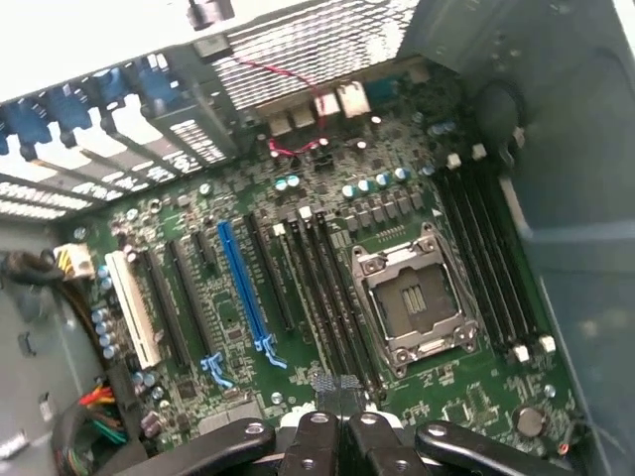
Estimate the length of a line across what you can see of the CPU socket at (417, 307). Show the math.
Actual size ≈ 8.4 cm
Edge pixels: (396, 245), (433, 353)
Size in pixels = sqrt((433 - 396)^2 + (353 - 245)^2) = 114 px
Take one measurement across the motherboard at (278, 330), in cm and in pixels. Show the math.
Actual size ≈ 30.5 cm
Edge pixels: (134, 383), (519, 243)
Size in pixels = sqrt((519 - 134)^2 + (383 - 243)^2) = 410 px
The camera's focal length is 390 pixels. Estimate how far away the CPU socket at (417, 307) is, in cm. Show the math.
Depth = focal length * actual size / size in pixels = 390 * 8.4 / 114 = 28.7 cm
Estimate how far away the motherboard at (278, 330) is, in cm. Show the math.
Depth = focal length * actual size / size in pixels = 390 * 30.5 / 410 = 29.0 cm
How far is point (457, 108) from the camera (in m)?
0.30
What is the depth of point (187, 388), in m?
0.29
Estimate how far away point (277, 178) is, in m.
0.30
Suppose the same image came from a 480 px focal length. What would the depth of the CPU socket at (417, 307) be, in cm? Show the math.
Depth = focal length * actual size / size in pixels = 480 * 8.4 / 114 = 35.4 cm
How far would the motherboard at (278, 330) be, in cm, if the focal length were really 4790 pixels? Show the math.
Depth = focal length * actual size / size in pixels = 4790 * 30.5 / 410 = 356.3 cm
